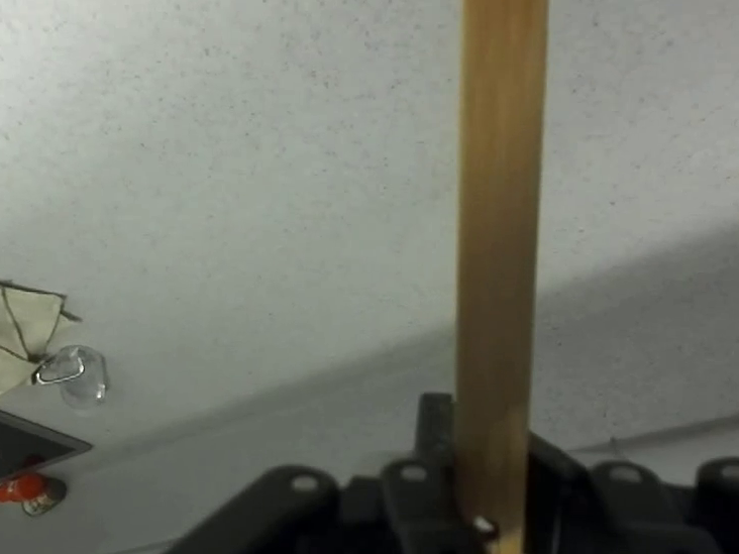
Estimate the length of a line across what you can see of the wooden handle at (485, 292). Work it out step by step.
Actual size ≈ 1.2 cm
Edge pixels: (457, 292), (535, 294)
Size in pixels = √((535 − 457)² + (294 − 292)²) = 78 px
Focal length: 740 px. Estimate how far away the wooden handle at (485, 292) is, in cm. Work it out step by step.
Distance = focal length × actual size ÷ size in pixels = 740 × 1.2 ÷ 78 = 11.4 cm
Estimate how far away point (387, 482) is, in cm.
12.5
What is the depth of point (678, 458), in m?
0.470
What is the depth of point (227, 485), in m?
0.728
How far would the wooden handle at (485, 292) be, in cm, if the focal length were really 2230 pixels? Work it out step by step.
Distance = focal length × actual size ÷ size in pixels = 2230 × 1.2 ÷ 78 = 34.3 cm
